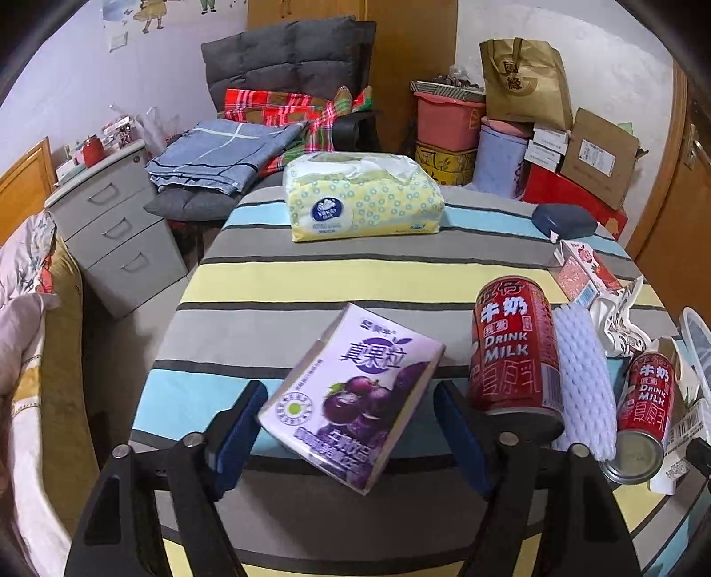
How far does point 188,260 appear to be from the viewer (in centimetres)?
97.9

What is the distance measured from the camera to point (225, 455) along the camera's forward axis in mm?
69

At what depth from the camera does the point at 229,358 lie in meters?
0.152

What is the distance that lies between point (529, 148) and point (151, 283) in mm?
1436

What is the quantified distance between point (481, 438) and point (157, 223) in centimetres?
103.6

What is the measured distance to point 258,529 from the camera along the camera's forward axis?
0.295ft

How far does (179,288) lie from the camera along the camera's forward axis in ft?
2.969

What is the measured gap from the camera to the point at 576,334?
0.133 m

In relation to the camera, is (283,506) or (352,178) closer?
(283,506)

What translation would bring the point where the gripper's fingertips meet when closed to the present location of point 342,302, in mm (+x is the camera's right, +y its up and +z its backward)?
(-6, 41, -53)

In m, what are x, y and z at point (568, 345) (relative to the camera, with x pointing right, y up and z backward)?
(0.137, -0.021, -0.133)

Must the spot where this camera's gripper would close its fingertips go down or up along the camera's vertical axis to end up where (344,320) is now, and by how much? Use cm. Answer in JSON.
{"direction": "up", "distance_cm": 3.1}

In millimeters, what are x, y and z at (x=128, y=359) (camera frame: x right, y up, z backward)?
(-764, -164, -693)

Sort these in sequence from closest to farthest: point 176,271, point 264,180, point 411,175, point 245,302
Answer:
point 245,302 → point 411,175 → point 264,180 → point 176,271

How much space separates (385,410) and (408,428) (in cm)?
4.2

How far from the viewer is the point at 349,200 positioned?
0.204 m

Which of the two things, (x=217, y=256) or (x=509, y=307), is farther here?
(x=217, y=256)

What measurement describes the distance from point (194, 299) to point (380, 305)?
0.139 meters

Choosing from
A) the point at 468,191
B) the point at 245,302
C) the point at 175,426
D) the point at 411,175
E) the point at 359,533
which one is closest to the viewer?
the point at 359,533

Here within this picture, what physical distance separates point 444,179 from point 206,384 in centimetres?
102.4

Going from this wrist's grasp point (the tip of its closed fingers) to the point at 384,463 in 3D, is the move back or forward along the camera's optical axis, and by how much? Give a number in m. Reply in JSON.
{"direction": "back", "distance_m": 0.046}

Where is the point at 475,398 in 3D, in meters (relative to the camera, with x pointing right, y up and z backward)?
(0.053, -0.037, -0.104)

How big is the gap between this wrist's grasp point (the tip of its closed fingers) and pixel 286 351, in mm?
48

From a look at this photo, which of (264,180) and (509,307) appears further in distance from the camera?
(264,180)

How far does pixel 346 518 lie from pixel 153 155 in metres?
1.181

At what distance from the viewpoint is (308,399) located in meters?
0.099

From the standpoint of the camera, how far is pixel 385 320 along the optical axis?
125 mm
